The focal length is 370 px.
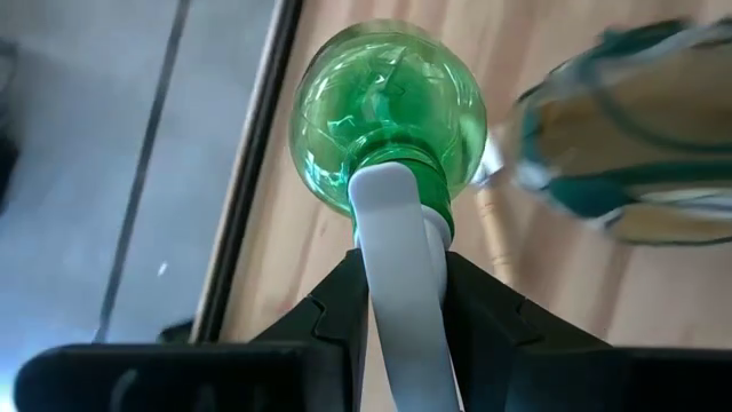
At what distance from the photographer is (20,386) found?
0.117ft

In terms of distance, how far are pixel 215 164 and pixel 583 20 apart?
1.72 metres

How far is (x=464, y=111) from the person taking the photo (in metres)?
0.14

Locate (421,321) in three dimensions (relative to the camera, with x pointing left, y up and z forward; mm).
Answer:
(-12, -25, 82)

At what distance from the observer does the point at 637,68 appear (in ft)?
0.69

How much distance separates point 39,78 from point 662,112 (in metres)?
3.21

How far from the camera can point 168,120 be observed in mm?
1921

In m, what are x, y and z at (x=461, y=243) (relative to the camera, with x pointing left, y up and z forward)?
(-0.095, -0.035, 0.381)

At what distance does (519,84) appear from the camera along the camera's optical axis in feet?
1.22

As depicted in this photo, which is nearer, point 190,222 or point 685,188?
point 685,188

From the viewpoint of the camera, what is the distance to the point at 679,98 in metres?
0.21

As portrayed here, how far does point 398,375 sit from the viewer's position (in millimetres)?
83

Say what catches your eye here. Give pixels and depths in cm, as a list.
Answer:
- green spray bottle (389, 115): 12.6 cm

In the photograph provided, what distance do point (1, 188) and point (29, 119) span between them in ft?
1.59

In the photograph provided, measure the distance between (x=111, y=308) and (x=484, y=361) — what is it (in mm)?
2412

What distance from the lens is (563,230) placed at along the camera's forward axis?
34.7 cm

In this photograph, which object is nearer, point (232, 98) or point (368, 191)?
point (368, 191)

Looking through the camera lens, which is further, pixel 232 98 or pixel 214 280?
pixel 232 98
